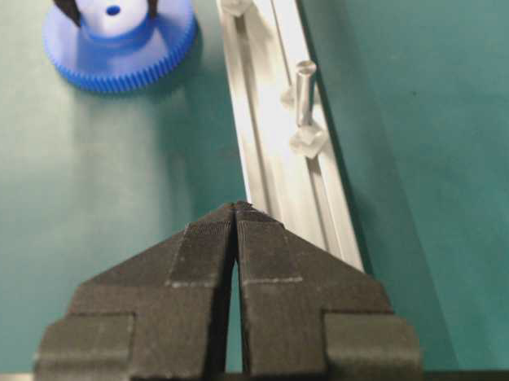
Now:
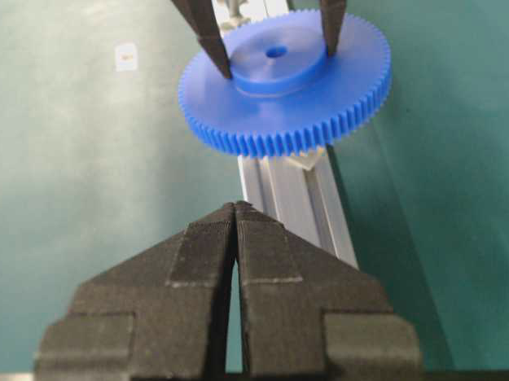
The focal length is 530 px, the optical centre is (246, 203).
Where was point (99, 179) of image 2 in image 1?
[97, 165]
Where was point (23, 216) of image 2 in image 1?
[19, 204]
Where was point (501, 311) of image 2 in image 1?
[504, 306]
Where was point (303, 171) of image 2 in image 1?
[306, 159]
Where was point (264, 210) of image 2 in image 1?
[266, 200]
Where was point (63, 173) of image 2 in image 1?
[59, 159]
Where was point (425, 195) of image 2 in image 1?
[430, 185]
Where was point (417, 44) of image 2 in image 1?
[424, 24]
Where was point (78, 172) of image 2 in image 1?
[75, 157]
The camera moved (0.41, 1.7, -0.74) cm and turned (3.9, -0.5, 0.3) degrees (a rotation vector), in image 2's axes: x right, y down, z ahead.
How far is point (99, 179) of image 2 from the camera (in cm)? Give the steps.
Match in image 1: (97, 165)
Lens distortion: small
Corrected for the turn = (97, 165) rotated by (-3.9, 0.5, -0.3) degrees = (102, 202)
Shift in y = 202 - 179 = 23 px
Pixels from centre = 202 - 203 = -1 px
Depth = (focal length * move down - pixels from centre * move ahead) / shift = (530 * 1.7 - (-1) * (-0.74)) / 23 = (901 - 0.74) / 23 = 900.26 / 23 = 39.1 cm
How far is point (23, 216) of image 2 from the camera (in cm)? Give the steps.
Match in image 1: (19, 204)
Lens distortion: small
Corrected for the turn = (19, 204) rotated by (-3.9, 0.5, -0.3) degrees = (24, 241)
Shift in y = 241 - 216 = 25 px
Pixels from centre = 241 - 203 = 38 px
Depth = (focal length * move down - pixels from centre * move ahead) / shift = (530 * 1.7 - 38 * (-0.74)) / 25 = (901 - (-28.12)) / 25 = 929.12 / 25 = 37.2 cm
